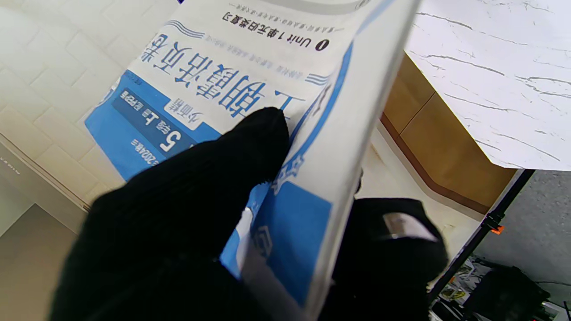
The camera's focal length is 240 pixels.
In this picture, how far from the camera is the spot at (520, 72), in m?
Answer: 0.370 metres
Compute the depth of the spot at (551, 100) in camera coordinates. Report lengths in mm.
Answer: 368 millimetres
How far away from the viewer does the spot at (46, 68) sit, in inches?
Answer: 19.8 inches
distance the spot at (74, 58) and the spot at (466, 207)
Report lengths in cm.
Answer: 111.7 centimetres
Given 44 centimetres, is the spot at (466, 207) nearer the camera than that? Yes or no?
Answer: No
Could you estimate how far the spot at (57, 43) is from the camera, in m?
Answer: 0.504 metres
